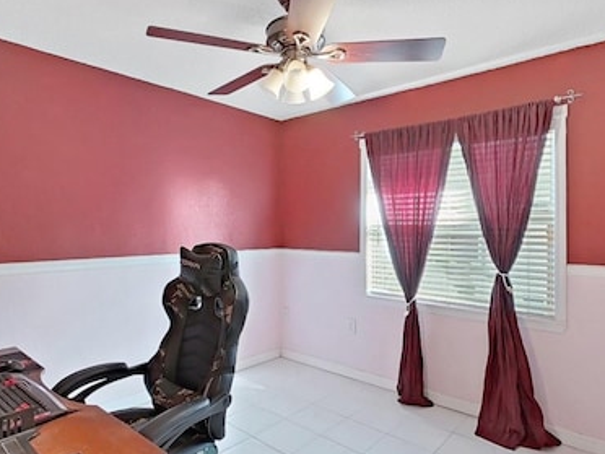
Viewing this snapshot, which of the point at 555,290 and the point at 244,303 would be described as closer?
the point at 244,303

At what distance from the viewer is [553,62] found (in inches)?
102

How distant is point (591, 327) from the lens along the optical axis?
2453 mm

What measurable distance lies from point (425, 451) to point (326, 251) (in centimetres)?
178

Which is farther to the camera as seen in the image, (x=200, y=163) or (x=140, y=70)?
(x=200, y=163)

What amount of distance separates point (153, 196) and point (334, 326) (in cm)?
190

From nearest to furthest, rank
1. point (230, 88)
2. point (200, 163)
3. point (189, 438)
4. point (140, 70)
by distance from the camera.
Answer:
1. point (189, 438)
2. point (230, 88)
3. point (140, 70)
4. point (200, 163)

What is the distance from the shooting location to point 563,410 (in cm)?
253

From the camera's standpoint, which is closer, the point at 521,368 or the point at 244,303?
the point at 244,303

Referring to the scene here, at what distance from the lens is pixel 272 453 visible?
7.87ft

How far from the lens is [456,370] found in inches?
116

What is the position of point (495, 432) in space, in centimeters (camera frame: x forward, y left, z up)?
(259, -118, -127)

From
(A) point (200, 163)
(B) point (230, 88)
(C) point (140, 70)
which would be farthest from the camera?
(A) point (200, 163)

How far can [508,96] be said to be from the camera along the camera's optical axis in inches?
108

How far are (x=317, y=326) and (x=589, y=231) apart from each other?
221cm

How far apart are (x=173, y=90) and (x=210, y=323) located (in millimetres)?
2154

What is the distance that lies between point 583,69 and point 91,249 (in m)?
3.32

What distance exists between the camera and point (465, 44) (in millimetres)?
2516

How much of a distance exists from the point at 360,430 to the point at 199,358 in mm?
1400

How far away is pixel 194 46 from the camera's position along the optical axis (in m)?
2.45

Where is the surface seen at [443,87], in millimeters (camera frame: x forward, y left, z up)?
(3020, -1017, 1026)

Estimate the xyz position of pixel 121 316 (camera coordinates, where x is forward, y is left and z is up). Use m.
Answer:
(2.90, 1.32, -0.64)

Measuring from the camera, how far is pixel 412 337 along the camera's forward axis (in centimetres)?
306
